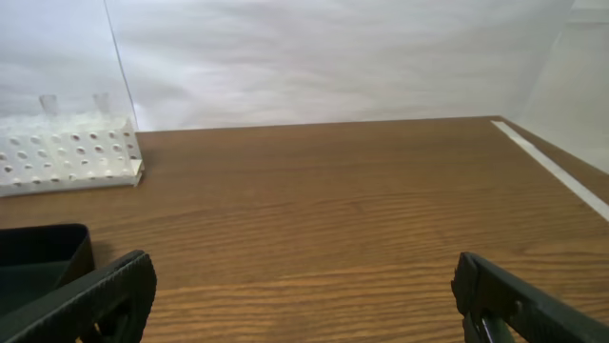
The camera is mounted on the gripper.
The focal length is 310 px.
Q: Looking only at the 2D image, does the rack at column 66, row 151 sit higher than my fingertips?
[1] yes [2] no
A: [1] yes
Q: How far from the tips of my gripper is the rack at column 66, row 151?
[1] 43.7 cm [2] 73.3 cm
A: [1] 43.7 cm
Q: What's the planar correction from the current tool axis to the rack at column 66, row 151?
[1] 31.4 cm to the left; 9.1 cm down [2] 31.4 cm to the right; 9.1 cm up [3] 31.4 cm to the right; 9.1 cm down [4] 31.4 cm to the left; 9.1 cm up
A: [1] 31.4 cm to the left; 9.1 cm down
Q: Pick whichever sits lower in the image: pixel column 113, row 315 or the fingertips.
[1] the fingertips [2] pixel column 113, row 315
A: [2] pixel column 113, row 315
